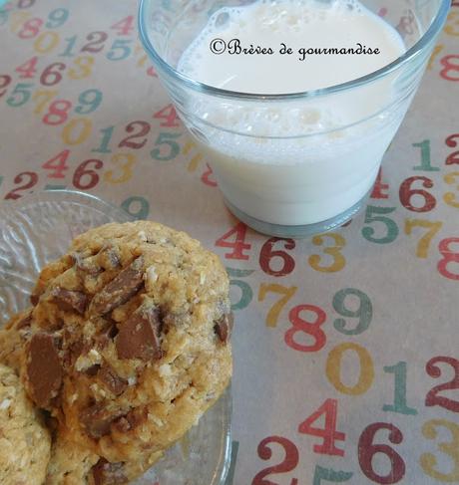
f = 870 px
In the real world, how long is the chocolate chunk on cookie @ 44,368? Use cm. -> It measures roughly 2.3 cm.
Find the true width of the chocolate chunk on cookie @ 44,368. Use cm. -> I'd estimate 1.0 cm.
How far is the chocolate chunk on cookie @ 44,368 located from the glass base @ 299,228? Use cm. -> It comes to 12.0 cm.
